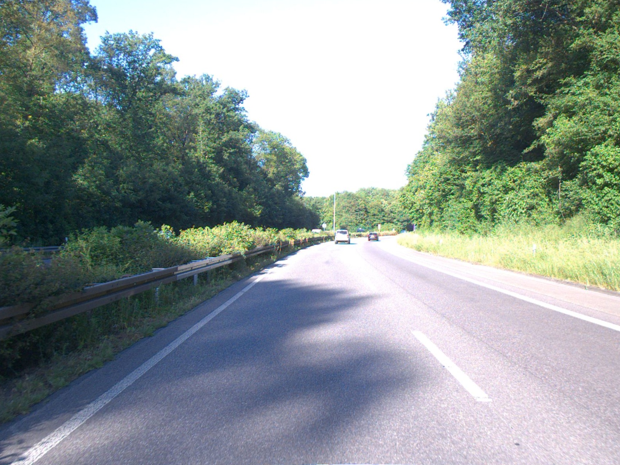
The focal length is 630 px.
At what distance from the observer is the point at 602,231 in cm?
2324

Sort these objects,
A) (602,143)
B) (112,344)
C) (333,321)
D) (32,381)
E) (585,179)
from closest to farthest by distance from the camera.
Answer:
(32,381) → (112,344) → (333,321) → (602,143) → (585,179)

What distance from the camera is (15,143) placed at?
41271mm

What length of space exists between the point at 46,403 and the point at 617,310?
1125 centimetres

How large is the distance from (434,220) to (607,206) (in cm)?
5114

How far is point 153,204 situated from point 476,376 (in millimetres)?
65892

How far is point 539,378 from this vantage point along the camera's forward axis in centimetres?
670

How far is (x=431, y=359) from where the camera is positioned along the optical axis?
305 inches

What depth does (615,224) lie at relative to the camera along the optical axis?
944 inches

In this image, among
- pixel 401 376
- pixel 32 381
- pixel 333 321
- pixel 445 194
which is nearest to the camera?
pixel 32 381

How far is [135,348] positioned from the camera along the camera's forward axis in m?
8.30

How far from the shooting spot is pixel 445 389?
246 inches

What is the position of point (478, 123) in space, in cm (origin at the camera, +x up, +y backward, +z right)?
(764, -4617, 1237)

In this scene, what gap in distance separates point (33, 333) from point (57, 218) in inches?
1744

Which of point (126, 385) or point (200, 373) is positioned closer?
point (126, 385)

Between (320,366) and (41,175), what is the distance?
4210cm

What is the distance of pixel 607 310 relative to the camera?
12.9 m

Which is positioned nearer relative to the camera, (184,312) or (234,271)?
(184,312)

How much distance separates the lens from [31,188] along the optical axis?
41240mm

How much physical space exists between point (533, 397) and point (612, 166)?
2358 centimetres

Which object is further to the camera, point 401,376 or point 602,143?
point 602,143

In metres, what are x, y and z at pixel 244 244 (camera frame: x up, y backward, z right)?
(-0.44, -24.55, -2.51)

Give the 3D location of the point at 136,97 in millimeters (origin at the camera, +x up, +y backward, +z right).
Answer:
(16160, -80360, -21825)
